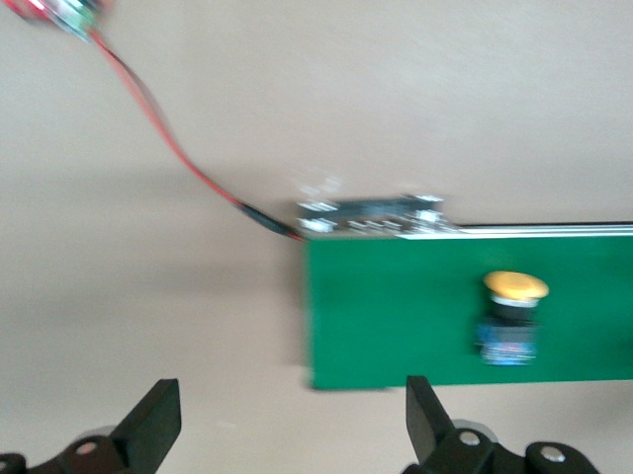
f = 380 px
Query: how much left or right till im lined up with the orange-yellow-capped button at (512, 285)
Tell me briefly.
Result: Approximately 17.4 centimeters right.
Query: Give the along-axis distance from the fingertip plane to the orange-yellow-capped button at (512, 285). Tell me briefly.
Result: 16.1 centimeters forward.
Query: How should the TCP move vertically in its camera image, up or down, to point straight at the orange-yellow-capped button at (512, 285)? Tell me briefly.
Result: Shift up.
